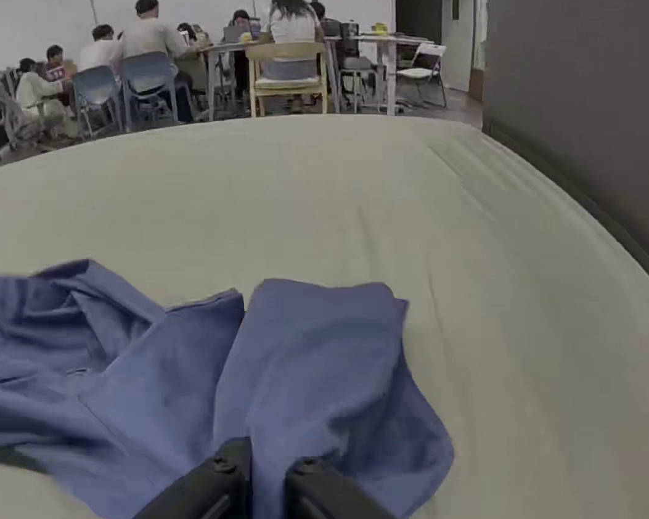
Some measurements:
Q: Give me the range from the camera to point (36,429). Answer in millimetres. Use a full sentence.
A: In camera coordinates, point (36,429) has a depth of 162 mm.
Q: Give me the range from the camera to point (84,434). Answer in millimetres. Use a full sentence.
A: In camera coordinates, point (84,434) has a depth of 142 mm.
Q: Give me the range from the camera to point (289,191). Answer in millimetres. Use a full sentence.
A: In camera coordinates, point (289,191) has a depth of 531 mm.
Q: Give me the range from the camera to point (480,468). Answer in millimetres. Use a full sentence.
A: In camera coordinates, point (480,468) has a depth of 198 mm.
